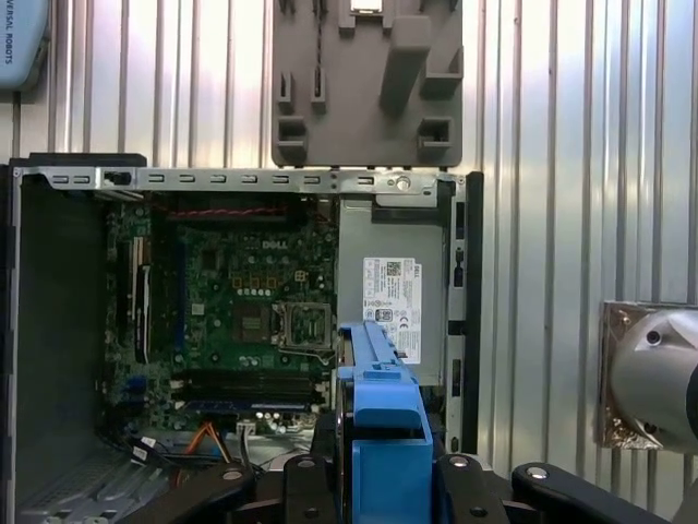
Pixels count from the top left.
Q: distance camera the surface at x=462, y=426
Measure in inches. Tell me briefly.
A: Maybe 12.1 inches.
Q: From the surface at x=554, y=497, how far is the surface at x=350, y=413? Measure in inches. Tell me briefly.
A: The distance is about 2.2 inches.
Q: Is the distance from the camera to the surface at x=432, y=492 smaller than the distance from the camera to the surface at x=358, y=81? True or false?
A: true
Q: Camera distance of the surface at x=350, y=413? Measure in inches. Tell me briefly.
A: Close to 4.9 inches.
